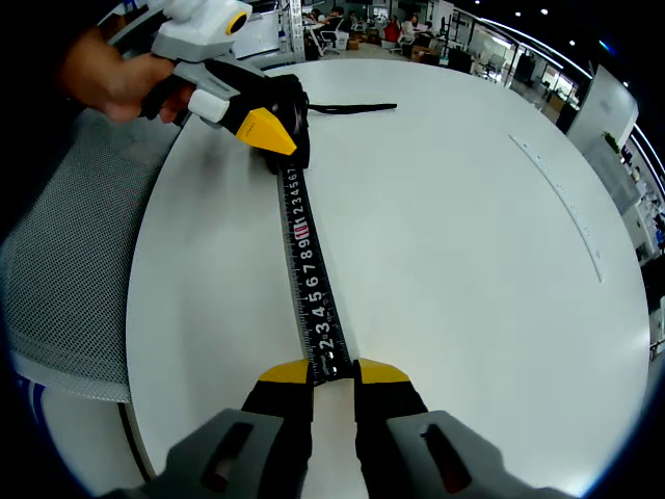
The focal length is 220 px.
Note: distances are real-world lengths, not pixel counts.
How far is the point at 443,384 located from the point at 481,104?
0.532 meters

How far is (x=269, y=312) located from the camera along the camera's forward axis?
139 mm

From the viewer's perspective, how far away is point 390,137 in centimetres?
22.3

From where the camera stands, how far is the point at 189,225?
6.85 inches

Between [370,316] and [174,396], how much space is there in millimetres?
163

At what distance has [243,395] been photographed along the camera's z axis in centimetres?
11.3

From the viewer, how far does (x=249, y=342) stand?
5.10 inches

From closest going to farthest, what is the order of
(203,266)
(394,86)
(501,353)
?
(501,353), (203,266), (394,86)

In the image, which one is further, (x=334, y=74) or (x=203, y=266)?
(x=334, y=74)

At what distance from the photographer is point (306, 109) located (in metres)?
0.163

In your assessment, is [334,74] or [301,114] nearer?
[301,114]

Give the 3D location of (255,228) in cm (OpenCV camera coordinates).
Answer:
(-6.6, -2.3, 16.9)

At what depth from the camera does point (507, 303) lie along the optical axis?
135 mm

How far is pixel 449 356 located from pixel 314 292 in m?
0.100

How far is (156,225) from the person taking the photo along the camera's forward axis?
17.7 centimetres

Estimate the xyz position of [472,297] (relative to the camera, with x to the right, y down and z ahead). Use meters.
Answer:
(0.101, 0.030, 0.139)

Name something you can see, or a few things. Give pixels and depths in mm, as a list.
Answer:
- blade (309, 261): 143 mm

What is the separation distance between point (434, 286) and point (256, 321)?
0.413ft
